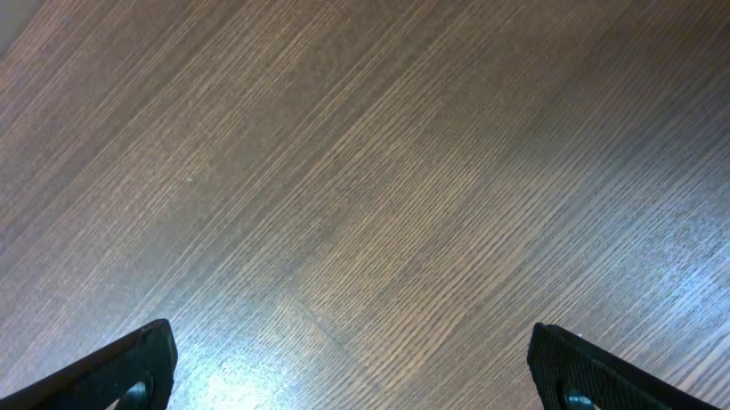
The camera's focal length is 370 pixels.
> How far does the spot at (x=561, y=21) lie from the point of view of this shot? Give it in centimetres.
I'd say 24.6 centimetres.
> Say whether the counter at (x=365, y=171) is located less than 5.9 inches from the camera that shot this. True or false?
False.
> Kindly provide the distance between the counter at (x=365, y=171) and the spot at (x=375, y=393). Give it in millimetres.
Best guess: 148 millimetres.
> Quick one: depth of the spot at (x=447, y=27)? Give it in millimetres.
Maybe 254 millimetres.
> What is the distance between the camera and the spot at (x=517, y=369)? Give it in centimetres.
Estimated at 23.5 centimetres.
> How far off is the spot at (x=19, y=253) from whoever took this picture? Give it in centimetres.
The depth is 27.6 centimetres.
